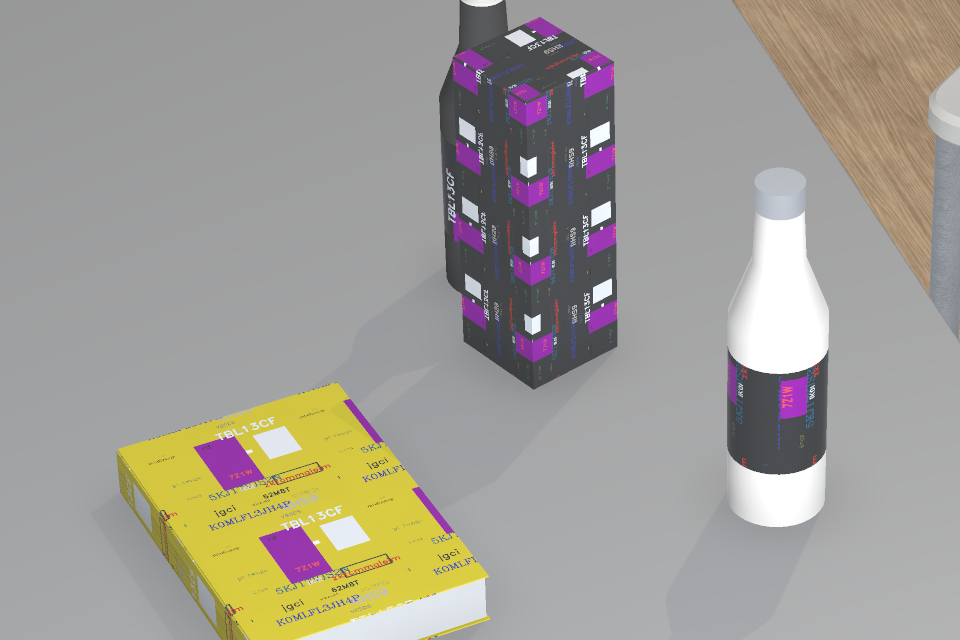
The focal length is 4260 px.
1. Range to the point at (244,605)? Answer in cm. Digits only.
248
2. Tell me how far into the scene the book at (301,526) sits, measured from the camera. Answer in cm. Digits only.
254
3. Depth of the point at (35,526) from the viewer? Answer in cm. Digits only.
260
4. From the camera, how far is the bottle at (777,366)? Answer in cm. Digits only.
251
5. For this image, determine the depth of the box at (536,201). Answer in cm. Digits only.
262
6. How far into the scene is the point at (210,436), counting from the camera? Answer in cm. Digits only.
261
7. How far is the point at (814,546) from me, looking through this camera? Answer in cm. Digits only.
256
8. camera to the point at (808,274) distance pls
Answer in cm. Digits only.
250
